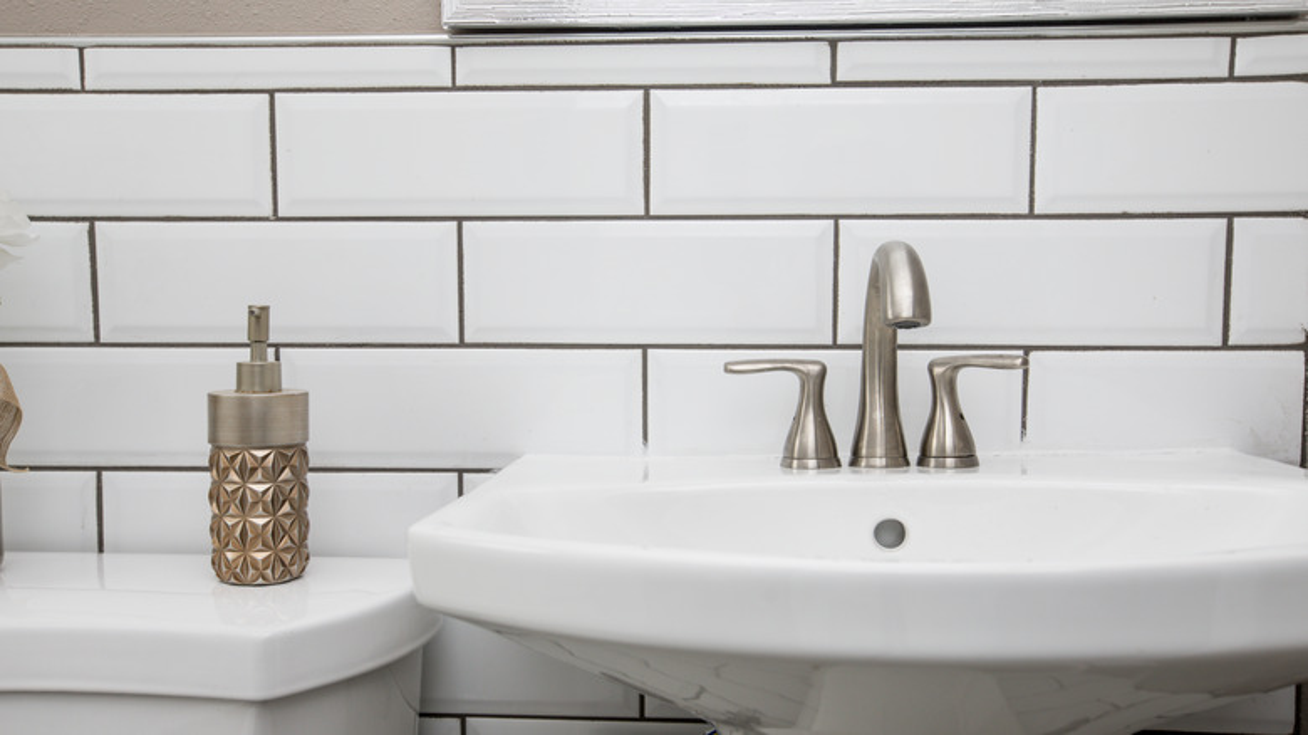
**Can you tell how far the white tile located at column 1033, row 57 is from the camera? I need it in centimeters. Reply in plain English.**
The camera is separated from the white tile located at column 1033, row 57 by 90.5 cm.

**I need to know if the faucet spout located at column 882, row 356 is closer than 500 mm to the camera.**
No

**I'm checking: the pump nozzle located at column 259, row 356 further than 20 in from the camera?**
Yes

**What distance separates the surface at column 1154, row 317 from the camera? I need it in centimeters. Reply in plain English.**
From the viewpoint of this photo, the surface at column 1154, row 317 is 90.9 cm away.

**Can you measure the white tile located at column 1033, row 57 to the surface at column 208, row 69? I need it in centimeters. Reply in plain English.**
Measured in 3D, the distance from the white tile located at column 1033, row 57 to the surface at column 208, row 69 is 65.5 cm.

